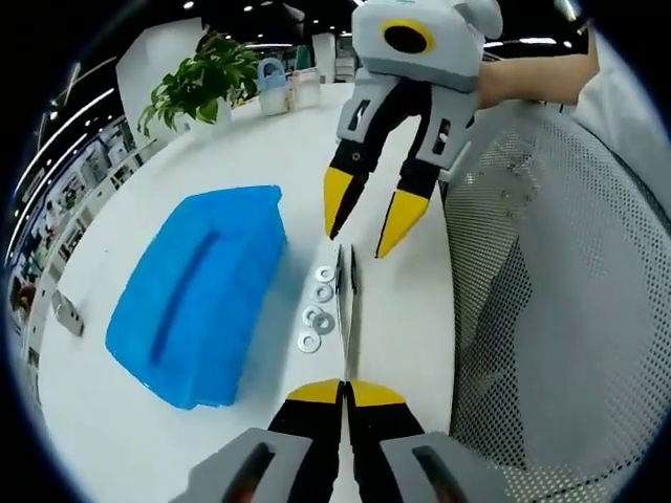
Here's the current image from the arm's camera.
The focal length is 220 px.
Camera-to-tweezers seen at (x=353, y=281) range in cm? 16.3
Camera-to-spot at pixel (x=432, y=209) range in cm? 21.2
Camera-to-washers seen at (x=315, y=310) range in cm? 15.3
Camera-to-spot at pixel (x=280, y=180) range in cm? 26.4
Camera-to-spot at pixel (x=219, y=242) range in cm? 19.9
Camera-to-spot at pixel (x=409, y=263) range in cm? 17.3
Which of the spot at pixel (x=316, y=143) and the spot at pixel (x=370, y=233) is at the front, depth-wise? spot at pixel (x=370, y=233)
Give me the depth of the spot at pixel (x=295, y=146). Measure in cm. 33.6
